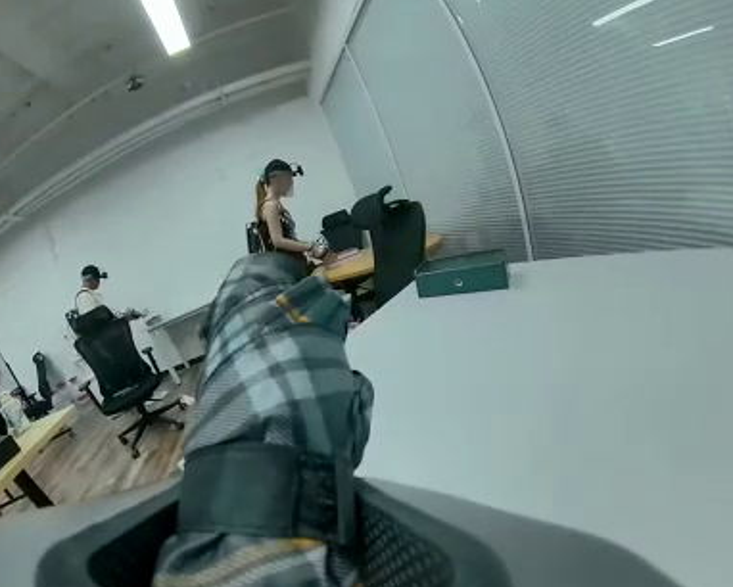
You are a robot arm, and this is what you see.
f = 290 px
Could you estimate how far point [413, 148] is from the camera, in m?
1.94 metres
Could you estimate how far point [100, 215] is from the camera, in m?
2.35 metres
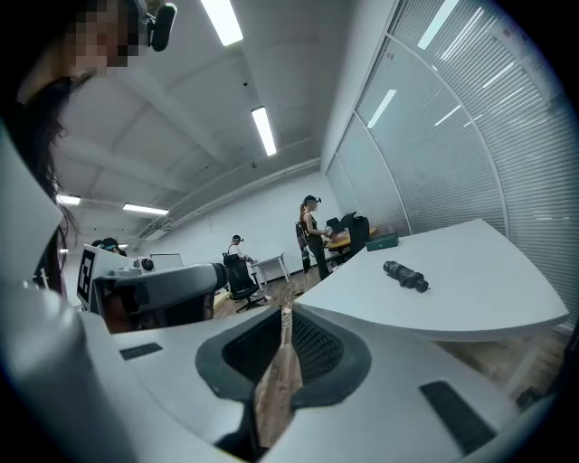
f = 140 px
Could you estimate how far the umbrella seen at [405, 275] is from the camera, in m?
0.41 metres
Could you estimate how far point [327, 212] is from the camera, in m?
3.53 metres
